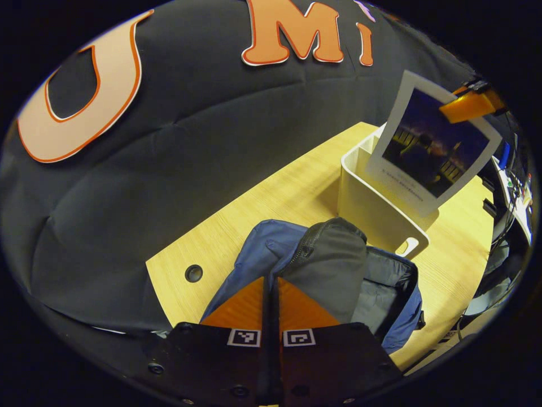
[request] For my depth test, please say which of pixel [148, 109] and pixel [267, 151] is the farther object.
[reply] pixel [267, 151]
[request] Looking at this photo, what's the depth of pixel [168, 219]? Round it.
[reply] 40 cm
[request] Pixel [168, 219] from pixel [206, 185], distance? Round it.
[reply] 14 cm
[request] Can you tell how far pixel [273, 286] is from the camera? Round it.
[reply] 12 cm
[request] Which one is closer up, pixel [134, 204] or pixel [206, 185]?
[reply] pixel [134, 204]
